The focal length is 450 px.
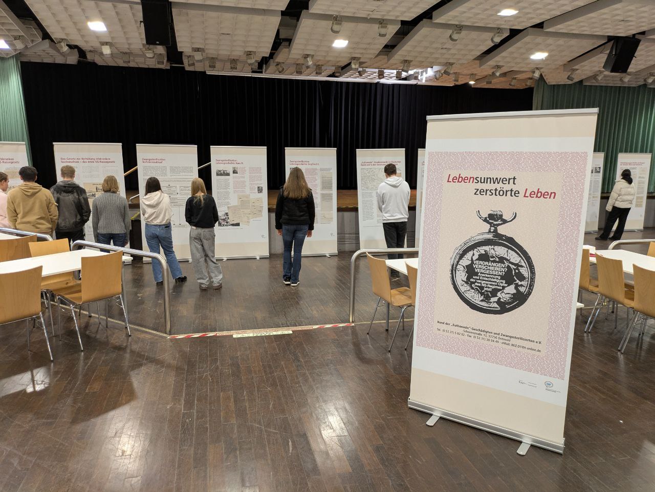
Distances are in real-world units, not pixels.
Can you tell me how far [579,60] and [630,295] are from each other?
625 centimetres

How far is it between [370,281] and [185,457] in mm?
4235

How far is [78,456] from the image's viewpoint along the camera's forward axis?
2559 mm

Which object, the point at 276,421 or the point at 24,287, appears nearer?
the point at 276,421

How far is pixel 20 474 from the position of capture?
2396mm

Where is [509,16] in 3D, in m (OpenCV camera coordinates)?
(2.52, -3.17, 6.26)

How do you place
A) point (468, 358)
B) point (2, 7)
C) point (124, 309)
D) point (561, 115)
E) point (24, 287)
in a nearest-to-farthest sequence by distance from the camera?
point (561, 115)
point (468, 358)
point (24, 287)
point (124, 309)
point (2, 7)

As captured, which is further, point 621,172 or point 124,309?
point 621,172

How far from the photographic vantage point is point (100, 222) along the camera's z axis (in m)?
5.86

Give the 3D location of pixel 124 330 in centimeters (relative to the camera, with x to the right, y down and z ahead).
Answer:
(-201, 84, 449)

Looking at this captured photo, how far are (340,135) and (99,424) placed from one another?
11.9 m

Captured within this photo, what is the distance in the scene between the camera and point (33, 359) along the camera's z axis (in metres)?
3.81

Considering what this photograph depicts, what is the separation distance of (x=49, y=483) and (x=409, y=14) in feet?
21.0

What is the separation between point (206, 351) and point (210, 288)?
2130 millimetres

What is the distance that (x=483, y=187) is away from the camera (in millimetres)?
2668

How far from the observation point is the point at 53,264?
410 centimetres

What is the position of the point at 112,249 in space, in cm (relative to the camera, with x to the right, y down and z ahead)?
(-227, 4, 479)

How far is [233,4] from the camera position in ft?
18.8

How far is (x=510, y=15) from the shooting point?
6.16 meters

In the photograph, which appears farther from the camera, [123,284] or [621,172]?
[621,172]

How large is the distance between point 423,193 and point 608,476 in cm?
189

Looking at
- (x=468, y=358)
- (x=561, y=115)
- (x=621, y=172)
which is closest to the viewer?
(x=561, y=115)

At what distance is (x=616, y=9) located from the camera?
5.91 metres
